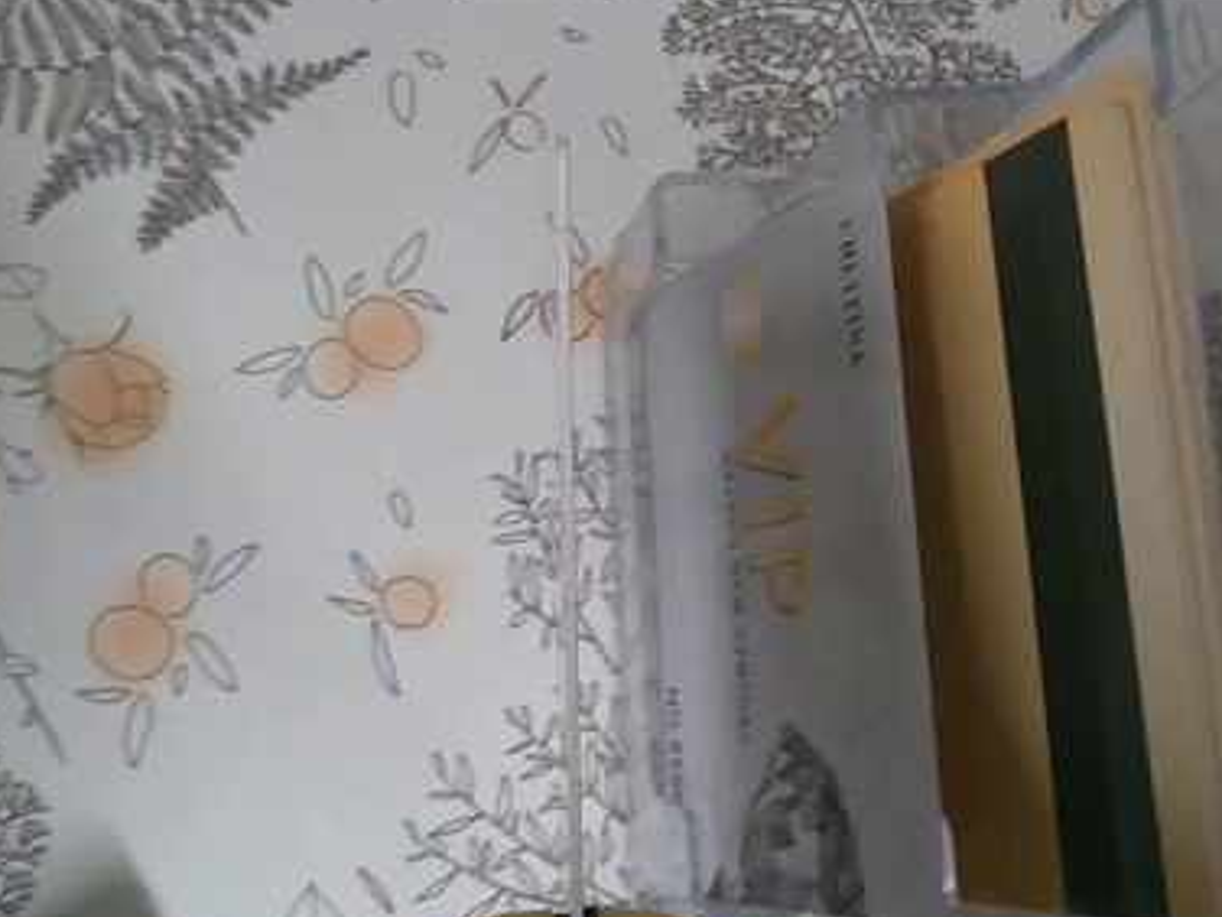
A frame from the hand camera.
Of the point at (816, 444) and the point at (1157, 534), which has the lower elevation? Of the point at (816, 444) and the point at (1157, 534), the point at (816, 444) is lower.
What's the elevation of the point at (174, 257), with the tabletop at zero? The point at (174, 257) is 0.0 centimeters above the tabletop.
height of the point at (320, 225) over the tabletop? The point at (320, 225) is 0.0 centimeters above the tabletop.
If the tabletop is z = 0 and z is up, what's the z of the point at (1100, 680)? Measured up from the tabletop, the point at (1100, 680) is at 6.4 centimeters.
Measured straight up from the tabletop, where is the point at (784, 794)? Relative to the tabletop, the height of the point at (784, 794) is 3.7 centimeters.
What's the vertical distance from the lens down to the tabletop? The camera is 19.5 centimeters above the tabletop.
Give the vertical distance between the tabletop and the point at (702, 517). The point at (702, 517) is 2.5 centimeters above the tabletop.
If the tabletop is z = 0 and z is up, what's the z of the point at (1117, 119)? The point at (1117, 119) is 7.3 centimeters above the tabletop.
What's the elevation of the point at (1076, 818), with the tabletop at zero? Relative to the tabletop, the height of the point at (1076, 818) is 6.0 centimeters.
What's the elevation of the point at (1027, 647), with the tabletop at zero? Relative to the tabletop, the height of the point at (1027, 647) is 5.7 centimeters.
